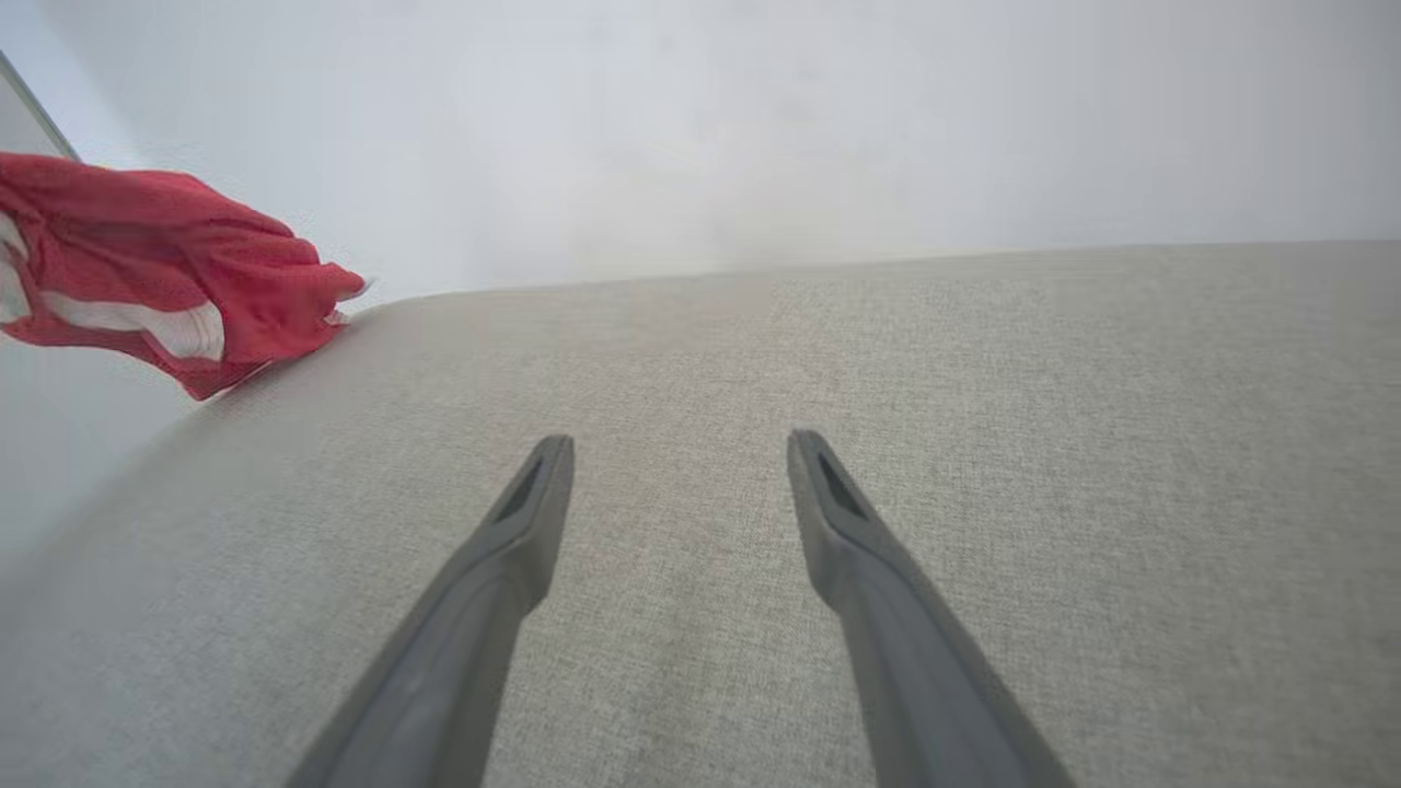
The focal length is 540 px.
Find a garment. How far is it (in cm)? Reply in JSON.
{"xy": [153, 271], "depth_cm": 34.4}
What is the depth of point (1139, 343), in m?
0.209
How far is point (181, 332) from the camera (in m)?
0.361
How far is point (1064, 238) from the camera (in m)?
0.438
